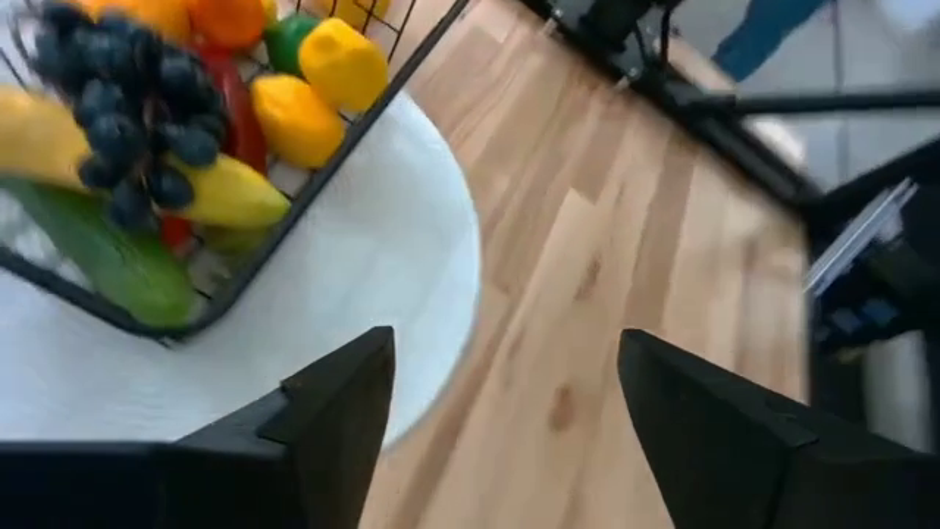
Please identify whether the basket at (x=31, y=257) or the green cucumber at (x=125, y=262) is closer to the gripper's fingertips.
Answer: The green cucumber
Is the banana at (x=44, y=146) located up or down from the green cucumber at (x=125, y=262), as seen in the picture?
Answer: Up
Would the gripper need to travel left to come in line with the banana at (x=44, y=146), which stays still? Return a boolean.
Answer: True
